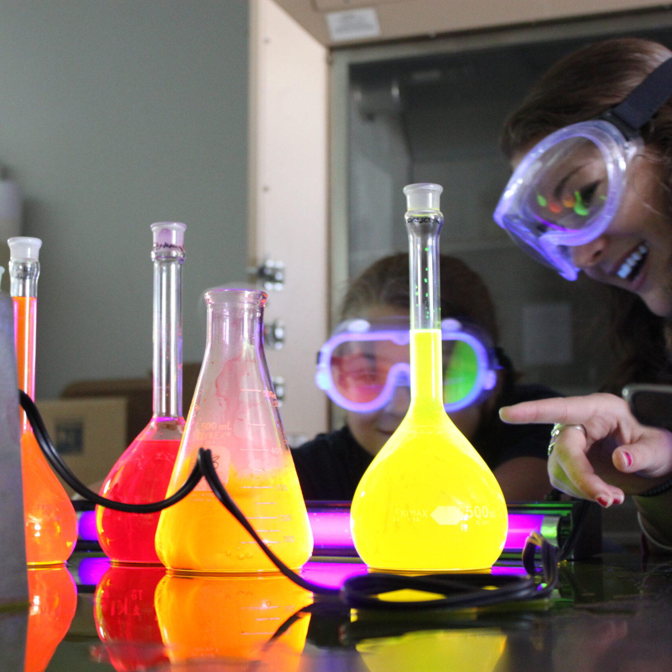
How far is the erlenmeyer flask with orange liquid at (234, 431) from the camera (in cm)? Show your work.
Edge pixels: (234, 288), (234, 572)
True size ≈ 19.4 cm
Size in pixels = 572 - 288 = 284 px
Focal length ≈ 840 px
Distance = focal length · true size / size in pixels = 840 · 19.4 / 284 = 57.4 cm
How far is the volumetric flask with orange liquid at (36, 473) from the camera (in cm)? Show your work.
Edge pixels: (32, 238), (53, 564)
True size ≈ 24.5 cm
Size in pixels = √((53 - 32)² + (564 - 238)²) = 327 px
Distance = focal length · true size / size in pixels = 840 · 24.5 / 327 = 62.9 cm
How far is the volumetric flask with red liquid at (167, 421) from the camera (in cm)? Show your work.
Edge pixels: (184, 225), (122, 563)
True size ≈ 26.6 cm
Size in pixels = √((184 - 122)² + (563 - 225)²) = 344 px
Distance = focal length · true size / size in pixels = 840 · 26.6 / 344 = 65.0 cm
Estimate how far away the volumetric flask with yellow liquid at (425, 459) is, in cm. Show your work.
Edge pixels: (430, 183), (428, 571)
True size ≈ 25.2 cm
Size in pixels = √((430 - 428)² + (571 - 183)²) = 388 px
Distance = focal length · true size / size in pixels = 840 · 25.2 / 388 = 54.6 cm
